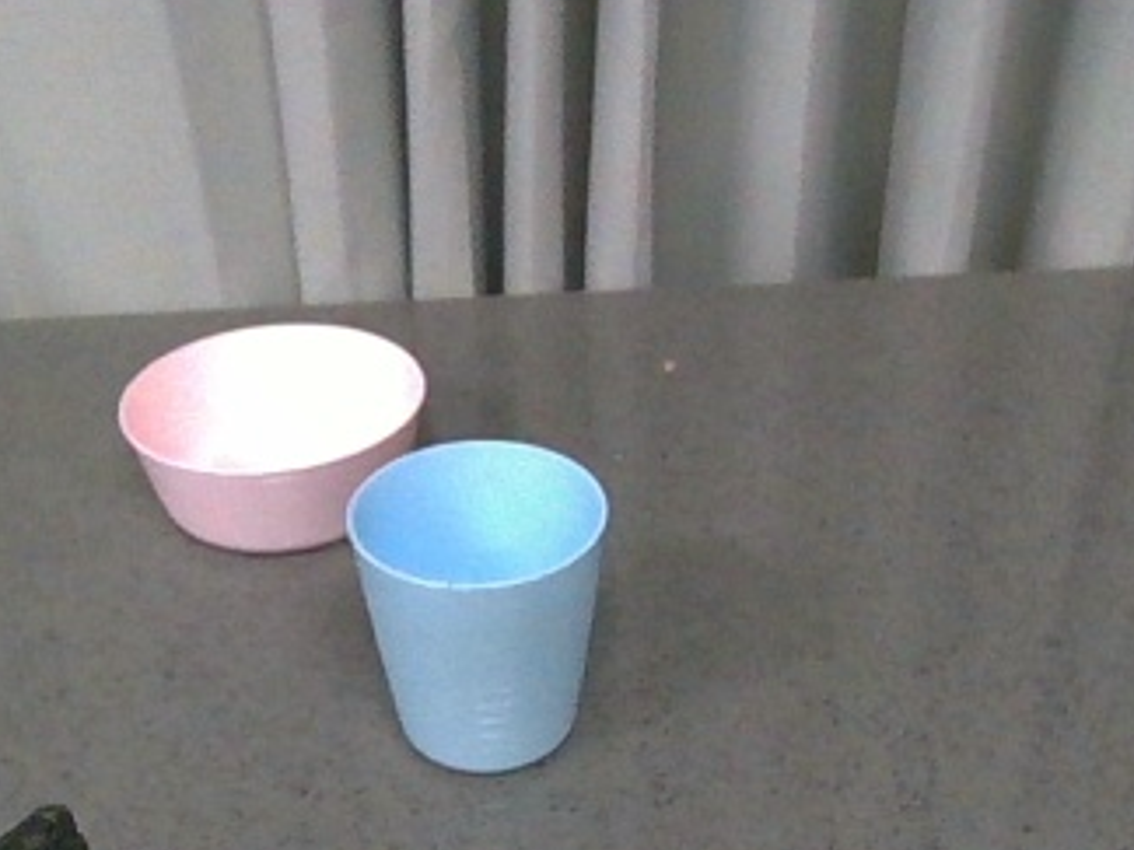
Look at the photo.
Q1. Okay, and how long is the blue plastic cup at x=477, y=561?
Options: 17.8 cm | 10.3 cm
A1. 10.3 cm

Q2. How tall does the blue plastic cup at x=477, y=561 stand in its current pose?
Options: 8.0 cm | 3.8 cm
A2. 8.0 cm

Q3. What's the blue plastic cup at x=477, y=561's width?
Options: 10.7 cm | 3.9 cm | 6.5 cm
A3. 6.5 cm

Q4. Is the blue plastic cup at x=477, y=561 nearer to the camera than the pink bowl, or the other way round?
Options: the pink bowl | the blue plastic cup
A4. the blue plastic cup

